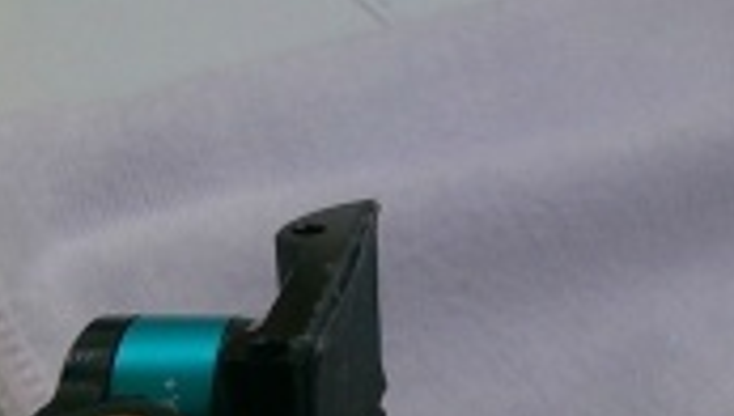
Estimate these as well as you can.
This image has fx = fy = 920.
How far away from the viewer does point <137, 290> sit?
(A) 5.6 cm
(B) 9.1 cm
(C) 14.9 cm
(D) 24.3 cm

C

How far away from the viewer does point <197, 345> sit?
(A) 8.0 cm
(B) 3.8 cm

A

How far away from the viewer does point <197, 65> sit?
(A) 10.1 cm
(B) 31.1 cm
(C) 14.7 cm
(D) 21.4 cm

D

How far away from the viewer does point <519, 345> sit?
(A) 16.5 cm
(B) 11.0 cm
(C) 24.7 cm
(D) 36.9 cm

A

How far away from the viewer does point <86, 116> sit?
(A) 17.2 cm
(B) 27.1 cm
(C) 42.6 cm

A

